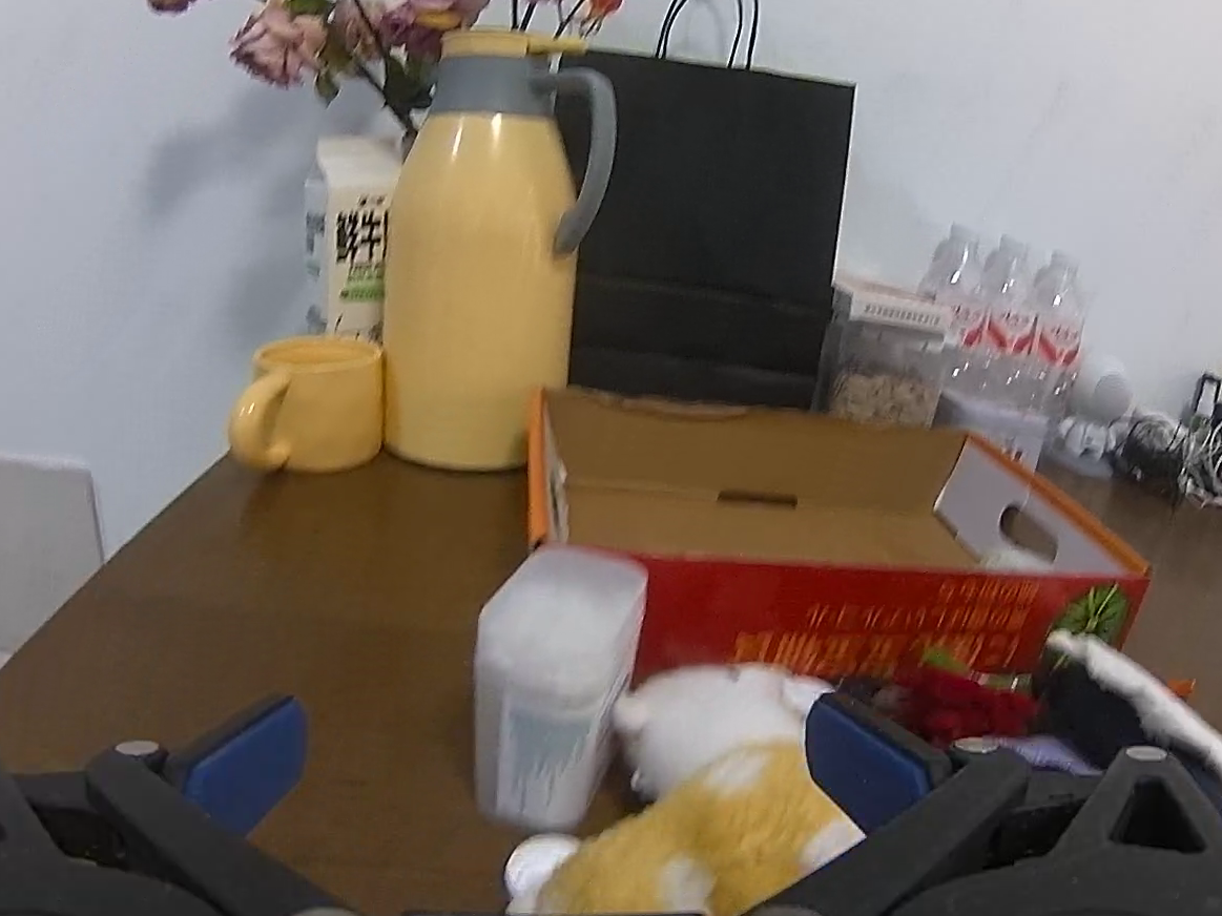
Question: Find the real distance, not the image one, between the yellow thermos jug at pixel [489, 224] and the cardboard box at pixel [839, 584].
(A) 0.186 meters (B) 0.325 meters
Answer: B

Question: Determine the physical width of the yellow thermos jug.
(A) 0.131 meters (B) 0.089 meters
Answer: A

